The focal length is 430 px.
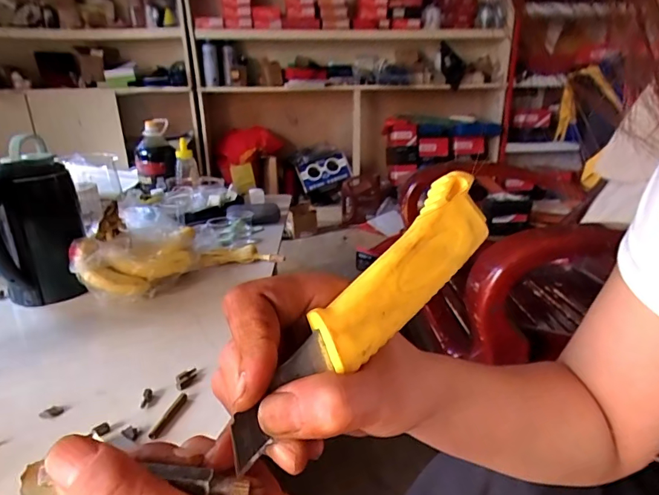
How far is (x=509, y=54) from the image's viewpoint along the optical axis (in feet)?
8.169

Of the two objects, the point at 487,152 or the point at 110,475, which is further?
the point at 487,152

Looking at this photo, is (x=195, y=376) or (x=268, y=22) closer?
(x=195, y=376)

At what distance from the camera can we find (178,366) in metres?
0.589

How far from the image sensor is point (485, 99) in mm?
2566

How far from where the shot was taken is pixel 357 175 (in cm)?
260.5

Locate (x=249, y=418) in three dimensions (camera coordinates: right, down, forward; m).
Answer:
(-0.029, 0.062, 0.156)

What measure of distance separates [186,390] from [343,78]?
82.62 inches

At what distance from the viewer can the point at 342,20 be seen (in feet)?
7.134

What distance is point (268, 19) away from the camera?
6.845ft

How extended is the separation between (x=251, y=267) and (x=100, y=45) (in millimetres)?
2109

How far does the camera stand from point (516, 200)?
2392mm

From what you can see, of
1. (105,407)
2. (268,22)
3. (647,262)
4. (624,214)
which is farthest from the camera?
(268,22)

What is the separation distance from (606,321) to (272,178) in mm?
2431

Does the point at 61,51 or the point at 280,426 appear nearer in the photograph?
the point at 280,426

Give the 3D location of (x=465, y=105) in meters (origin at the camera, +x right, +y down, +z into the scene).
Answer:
(0.802, -0.834, 2.535)

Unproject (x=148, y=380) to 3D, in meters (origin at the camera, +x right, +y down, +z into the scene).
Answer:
(-0.237, 0.174, 0.565)

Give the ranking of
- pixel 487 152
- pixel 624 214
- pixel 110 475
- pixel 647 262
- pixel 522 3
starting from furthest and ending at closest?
1. pixel 487 152
2. pixel 522 3
3. pixel 624 214
4. pixel 647 262
5. pixel 110 475

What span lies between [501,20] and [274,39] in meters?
1.204

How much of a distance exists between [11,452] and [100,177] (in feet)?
3.476

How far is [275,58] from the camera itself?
220.8cm

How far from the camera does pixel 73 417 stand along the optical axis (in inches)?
19.99

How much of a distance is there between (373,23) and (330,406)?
2.414 m
